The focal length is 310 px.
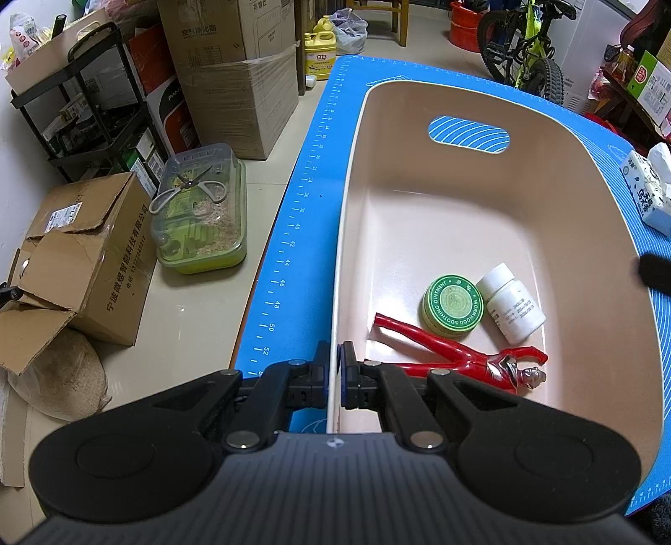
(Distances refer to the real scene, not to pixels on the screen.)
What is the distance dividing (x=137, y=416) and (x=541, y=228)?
0.336m

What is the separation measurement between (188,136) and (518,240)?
3.334 feet

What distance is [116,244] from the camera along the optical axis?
1.915 feet

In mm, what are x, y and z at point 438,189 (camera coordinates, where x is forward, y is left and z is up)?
(296, -104, 87)

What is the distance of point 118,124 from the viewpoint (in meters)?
0.631

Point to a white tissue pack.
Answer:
[647,188]

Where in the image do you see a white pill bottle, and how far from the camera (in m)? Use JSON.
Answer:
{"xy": [512, 302], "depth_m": 0.211}

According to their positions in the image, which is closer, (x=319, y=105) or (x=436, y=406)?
(x=436, y=406)

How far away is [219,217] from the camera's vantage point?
0.689m

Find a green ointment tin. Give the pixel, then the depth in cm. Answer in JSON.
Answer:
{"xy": [452, 304], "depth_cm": 22.5}

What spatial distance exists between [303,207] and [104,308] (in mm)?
556

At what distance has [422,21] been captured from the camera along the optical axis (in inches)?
70.28

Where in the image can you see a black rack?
[84, 105]

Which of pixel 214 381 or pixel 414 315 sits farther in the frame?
pixel 414 315

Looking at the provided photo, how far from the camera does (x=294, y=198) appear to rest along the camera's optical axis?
0.301 meters

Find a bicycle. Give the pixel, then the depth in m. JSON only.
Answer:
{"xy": [524, 50], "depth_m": 0.671}

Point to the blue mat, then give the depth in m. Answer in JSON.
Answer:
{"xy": [302, 218], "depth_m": 0.290}

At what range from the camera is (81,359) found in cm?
54.6

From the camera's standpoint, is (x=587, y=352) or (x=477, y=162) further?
(x=477, y=162)

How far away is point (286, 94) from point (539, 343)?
1.066m

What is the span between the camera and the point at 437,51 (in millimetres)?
1477

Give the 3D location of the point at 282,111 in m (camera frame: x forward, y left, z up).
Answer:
(0.978, 0.185, 0.572)

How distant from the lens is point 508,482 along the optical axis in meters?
0.042
